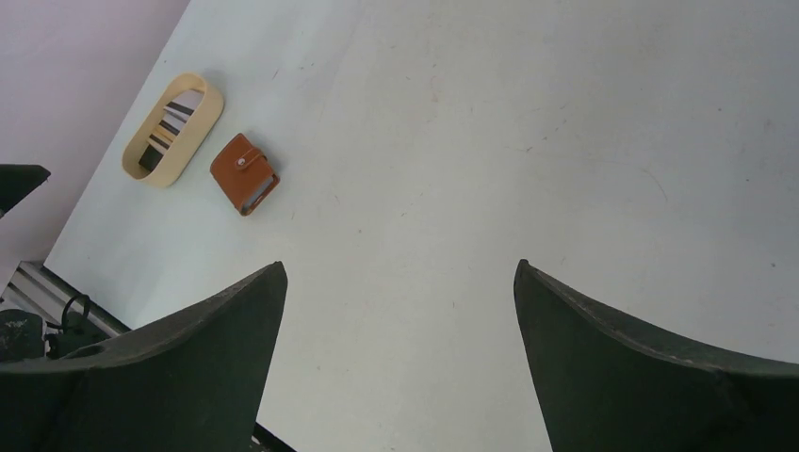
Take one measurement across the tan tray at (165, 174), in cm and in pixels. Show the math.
Actual size ≈ 19.0 cm
Edges: (140, 180), (206, 81)
Apparent size = √((206 − 140)² + (180 − 81)²) = 119 px
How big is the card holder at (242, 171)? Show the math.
Actual size ≈ 7.7 cm
Edges: (224, 192), (263, 154)
Apparent size = √((263 − 224)² + (192 − 154)²) = 54 px
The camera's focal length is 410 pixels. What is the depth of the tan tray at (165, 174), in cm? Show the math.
Distance from the camera = focal length × actual size / apparent size = 410 × 19.0 / 119 = 65.5 cm
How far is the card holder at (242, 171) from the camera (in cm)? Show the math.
Distance from the camera = focal length × actual size / apparent size = 410 × 7.7 / 54 = 58.5 cm
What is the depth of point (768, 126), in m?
0.362
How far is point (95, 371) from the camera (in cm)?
5.7
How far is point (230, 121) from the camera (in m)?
0.638
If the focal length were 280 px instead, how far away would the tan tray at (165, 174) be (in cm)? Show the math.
Distance from the camera = focal length × actual size / apparent size = 280 × 19.0 / 119 = 44.7 cm
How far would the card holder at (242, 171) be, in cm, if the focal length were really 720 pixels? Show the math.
Distance from the camera = focal length × actual size / apparent size = 720 × 7.7 / 54 = 102.7 cm
